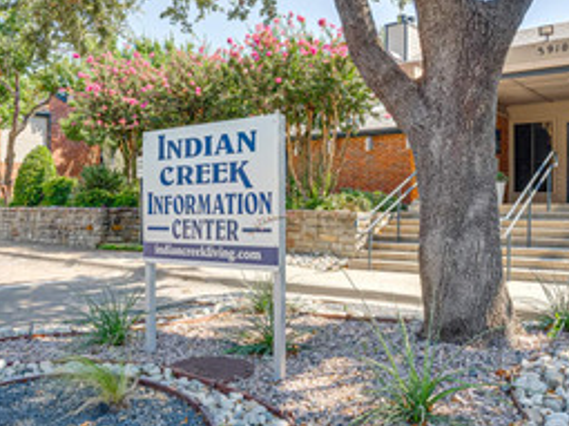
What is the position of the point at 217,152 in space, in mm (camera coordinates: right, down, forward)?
(-475, -424, 4451)

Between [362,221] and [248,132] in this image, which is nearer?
[248,132]

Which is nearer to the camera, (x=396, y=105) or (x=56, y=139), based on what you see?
(x=396, y=105)

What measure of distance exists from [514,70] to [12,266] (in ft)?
34.0

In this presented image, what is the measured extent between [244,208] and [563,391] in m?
2.21

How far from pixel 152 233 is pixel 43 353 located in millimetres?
1260

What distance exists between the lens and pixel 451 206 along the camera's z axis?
181 inches

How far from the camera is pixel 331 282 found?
30.4 feet

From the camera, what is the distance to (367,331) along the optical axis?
5.16 m

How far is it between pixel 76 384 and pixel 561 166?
14878 mm

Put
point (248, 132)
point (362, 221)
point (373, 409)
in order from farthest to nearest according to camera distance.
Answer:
point (362, 221) → point (248, 132) → point (373, 409)

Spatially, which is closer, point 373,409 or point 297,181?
point 373,409

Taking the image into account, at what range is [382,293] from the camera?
27.1ft

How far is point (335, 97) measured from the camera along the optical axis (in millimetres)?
13035

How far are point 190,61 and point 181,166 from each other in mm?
9936

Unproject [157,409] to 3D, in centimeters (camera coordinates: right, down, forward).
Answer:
(-72, 111, 358)

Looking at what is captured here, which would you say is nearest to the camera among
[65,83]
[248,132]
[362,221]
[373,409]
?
[373,409]

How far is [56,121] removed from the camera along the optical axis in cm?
2905

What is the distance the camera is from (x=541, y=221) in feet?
36.7

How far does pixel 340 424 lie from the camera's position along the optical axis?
3.25 m

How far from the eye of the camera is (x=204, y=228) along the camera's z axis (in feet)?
14.9

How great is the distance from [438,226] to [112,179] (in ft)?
44.4

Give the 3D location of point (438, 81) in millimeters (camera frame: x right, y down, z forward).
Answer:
(1128, -970, 4698)
